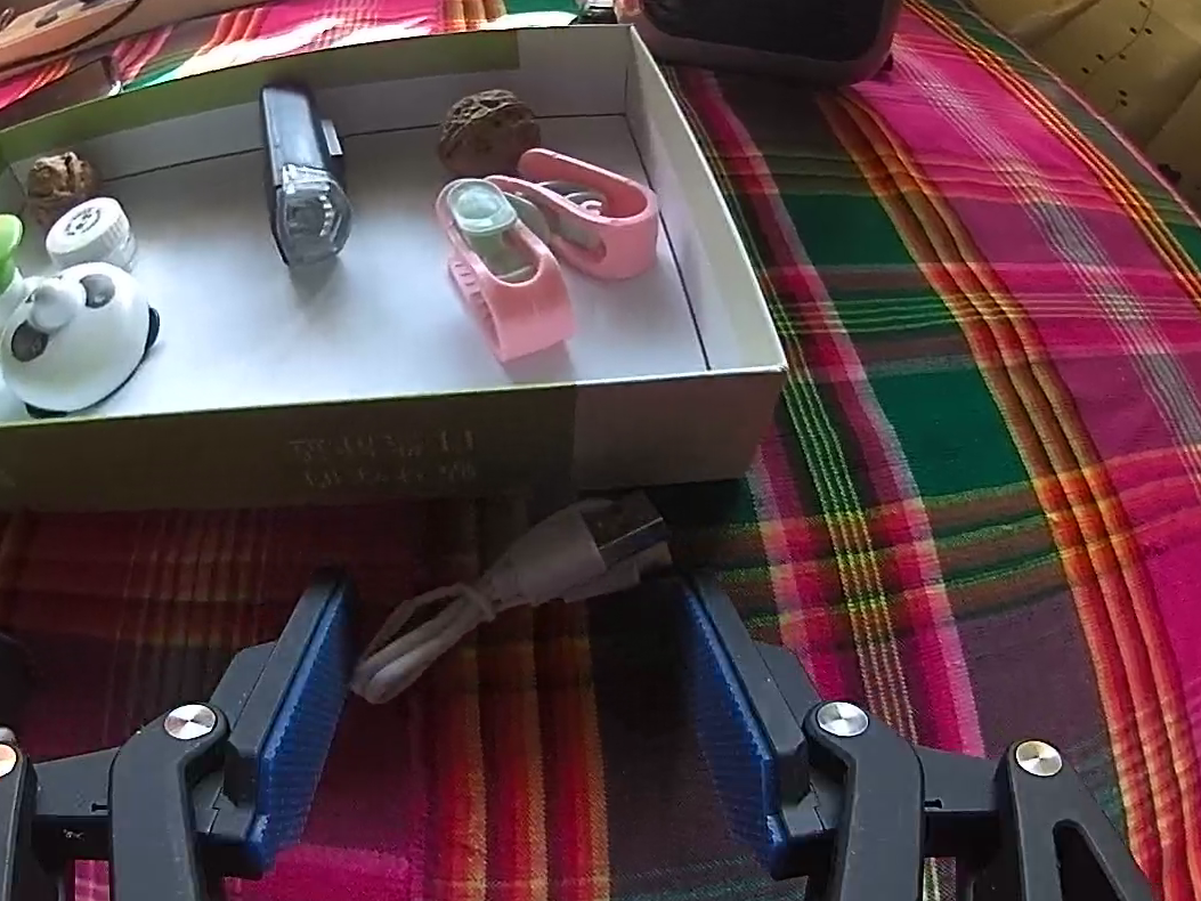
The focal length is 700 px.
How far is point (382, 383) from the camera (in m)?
0.16
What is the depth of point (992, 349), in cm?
15.9
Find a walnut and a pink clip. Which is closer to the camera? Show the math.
Walnut: pixel (491, 128), depth ≈ 18.7 cm
Pink clip: pixel (510, 282), depth ≈ 15.4 cm
Comparison: 15.4 < 18.7
Answer: pink clip
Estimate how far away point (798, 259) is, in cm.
18.4
